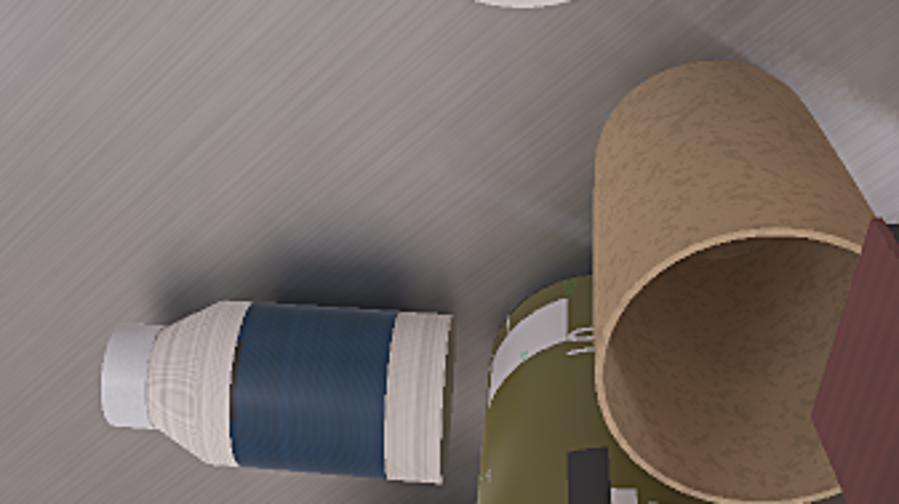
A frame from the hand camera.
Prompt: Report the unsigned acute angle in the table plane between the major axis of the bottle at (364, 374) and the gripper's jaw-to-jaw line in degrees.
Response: ~1°

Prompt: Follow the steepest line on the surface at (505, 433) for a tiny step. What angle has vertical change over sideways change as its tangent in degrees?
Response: ~90°

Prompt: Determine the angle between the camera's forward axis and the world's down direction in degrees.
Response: ~28°

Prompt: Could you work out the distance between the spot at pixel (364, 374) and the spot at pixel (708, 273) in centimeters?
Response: ~10 cm

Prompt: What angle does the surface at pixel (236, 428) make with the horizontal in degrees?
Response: ~4°

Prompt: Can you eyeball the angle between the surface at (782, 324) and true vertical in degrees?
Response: ~2°

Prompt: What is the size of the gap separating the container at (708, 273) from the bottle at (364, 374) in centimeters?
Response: ~5 cm

